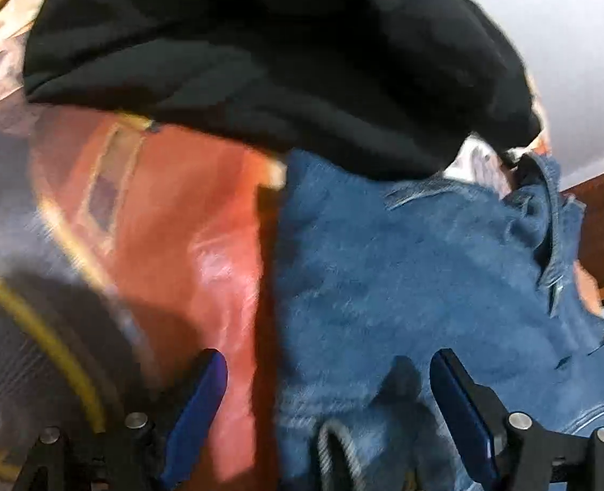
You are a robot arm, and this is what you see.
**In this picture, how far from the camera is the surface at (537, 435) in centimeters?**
Approx. 5 centimeters.

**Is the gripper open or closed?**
It's open.

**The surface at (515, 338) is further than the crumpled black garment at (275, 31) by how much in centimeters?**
Approx. 6 centimeters.

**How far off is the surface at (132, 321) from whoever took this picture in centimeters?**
Approx. 9 centimeters.

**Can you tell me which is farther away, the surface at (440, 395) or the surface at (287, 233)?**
The surface at (287, 233).

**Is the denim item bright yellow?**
No, it's blue.

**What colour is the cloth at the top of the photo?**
The cloth at the top is black.

